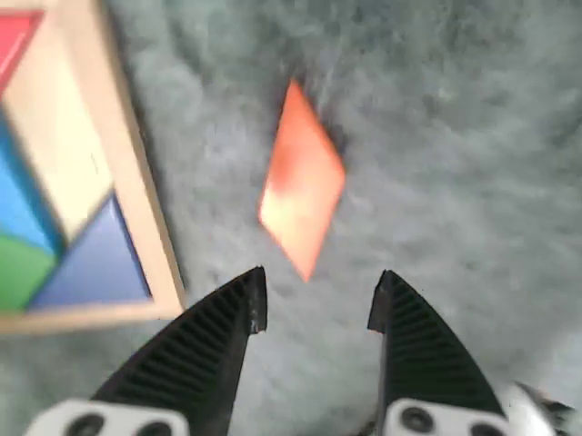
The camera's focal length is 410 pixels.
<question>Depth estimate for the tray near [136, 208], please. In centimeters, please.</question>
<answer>Around 13.9 cm.</answer>
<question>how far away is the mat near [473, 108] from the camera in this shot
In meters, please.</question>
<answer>That's 0.140 m.</answer>
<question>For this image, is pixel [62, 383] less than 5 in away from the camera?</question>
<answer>no</answer>
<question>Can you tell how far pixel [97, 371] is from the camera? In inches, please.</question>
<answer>Close to 7.7 in.</answer>
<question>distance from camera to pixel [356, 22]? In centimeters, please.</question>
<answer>That's 12.1 cm.</answer>
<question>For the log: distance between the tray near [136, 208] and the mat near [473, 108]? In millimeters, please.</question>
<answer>Somewhere around 119 mm.</answer>
